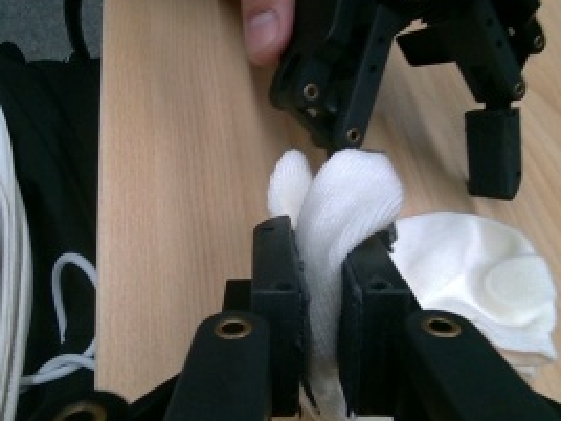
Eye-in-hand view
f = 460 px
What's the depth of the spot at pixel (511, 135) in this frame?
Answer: Estimated at 0.200 m.
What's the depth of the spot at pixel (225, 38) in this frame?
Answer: Estimated at 0.240 m.
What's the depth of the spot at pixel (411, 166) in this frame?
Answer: Estimated at 0.222 m.
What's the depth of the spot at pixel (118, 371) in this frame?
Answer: Estimated at 0.147 m.
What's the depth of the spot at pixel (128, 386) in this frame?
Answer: Estimated at 0.146 m.
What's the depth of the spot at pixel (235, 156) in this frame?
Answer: Estimated at 0.203 m.
